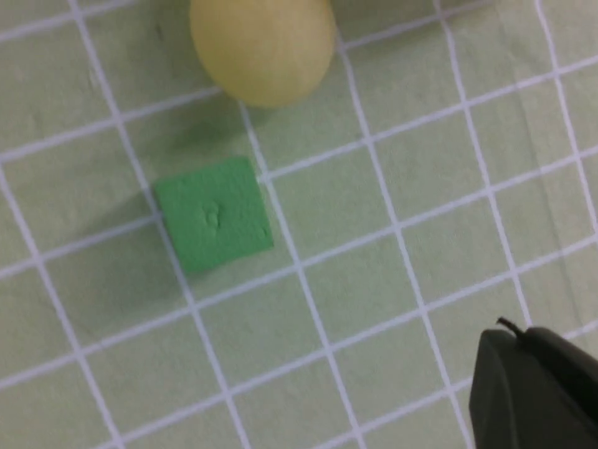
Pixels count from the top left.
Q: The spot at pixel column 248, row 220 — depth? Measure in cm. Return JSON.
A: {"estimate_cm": 20.5}
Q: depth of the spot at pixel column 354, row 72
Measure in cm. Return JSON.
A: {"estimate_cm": 24.5}
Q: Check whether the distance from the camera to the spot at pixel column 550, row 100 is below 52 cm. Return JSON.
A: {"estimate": true}
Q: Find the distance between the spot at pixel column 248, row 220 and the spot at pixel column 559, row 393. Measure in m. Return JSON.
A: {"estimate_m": 0.131}
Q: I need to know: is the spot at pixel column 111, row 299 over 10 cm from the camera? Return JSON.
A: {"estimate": true}
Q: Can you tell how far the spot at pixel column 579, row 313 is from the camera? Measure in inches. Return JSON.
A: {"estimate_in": 10.9}
